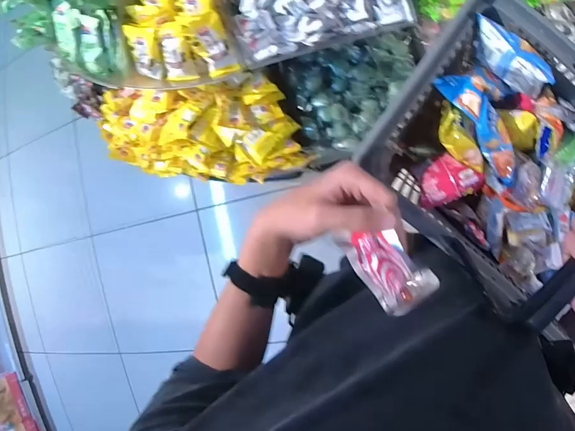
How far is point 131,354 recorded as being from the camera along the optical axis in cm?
169.5

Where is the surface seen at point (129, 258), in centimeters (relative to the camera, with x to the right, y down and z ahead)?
(-71.7, 20.0, 169.1)

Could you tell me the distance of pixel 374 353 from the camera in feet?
1.008

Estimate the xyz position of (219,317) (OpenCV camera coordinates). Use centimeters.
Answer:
(-7.4, 11.2, 41.7)

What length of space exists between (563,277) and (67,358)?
2.165m

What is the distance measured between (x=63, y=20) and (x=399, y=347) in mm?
795

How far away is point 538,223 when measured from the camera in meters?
0.473

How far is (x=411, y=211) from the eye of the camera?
0.476 metres

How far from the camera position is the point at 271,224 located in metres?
0.380

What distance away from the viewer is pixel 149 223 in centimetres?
164.3

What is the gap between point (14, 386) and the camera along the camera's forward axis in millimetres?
1657

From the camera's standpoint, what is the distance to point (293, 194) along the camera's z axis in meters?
0.369

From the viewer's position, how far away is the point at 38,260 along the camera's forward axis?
1781 mm

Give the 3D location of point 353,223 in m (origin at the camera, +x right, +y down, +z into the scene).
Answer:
(0.056, 0.007, 0.331)
